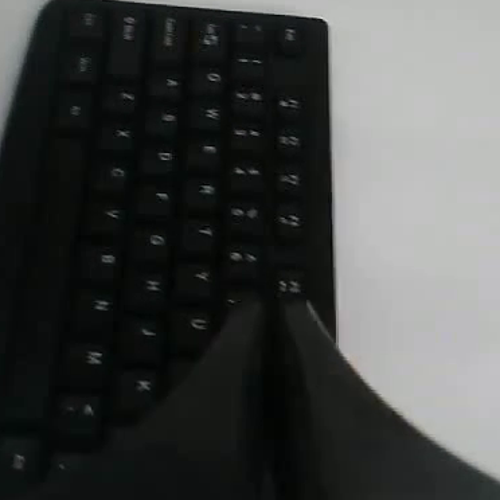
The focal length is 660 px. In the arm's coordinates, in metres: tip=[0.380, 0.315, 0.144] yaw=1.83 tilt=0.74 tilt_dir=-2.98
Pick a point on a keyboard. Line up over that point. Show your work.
Keyboard: at (160, 194)
Spot straight below the gripper: (221, 424)
Error right in the image: about -0.030 m
Error up in the image: about 0.091 m
Image right, in the arm's axes = (cos(yaw), sin(yaw)) = (cos(1.83), sin(1.83)) = (-0.256, 0.967)
Image up, in the arm's axes = (-sin(yaw), cos(yaw)) = (-0.967, -0.256)
Move = error right * image right + error up * image up = -0.030 * (-0.256, 0.967) + 0.091 * (-0.967, -0.256) = (-0.080, -0.052) m
New position = tip + move = (0.380, 0.315) + (-0.080, -0.052) = (0.300, 0.263) m
Length of the move = sqrt((-0.080)^2 + (-0.052)^2) = 0.095 m
Already lined up (within 0.02 m)? 0.095 >= 0.02, so no
